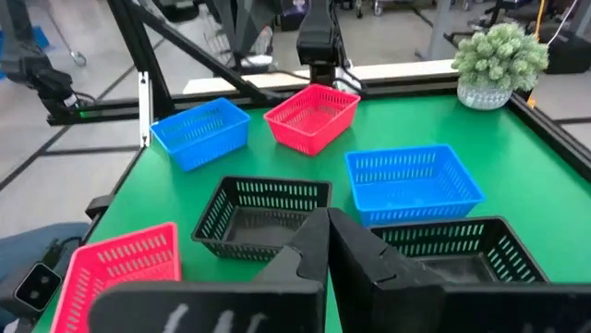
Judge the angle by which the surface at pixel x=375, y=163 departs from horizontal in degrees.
Approximately 80 degrees
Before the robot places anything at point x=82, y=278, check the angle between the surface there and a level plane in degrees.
Approximately 81 degrees
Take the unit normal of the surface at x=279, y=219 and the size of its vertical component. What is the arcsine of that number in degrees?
Approximately 89 degrees
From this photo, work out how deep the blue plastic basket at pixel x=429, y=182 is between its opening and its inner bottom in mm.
Approximately 53mm
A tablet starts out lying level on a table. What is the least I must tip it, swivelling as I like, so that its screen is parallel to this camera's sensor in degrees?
Approximately 50 degrees
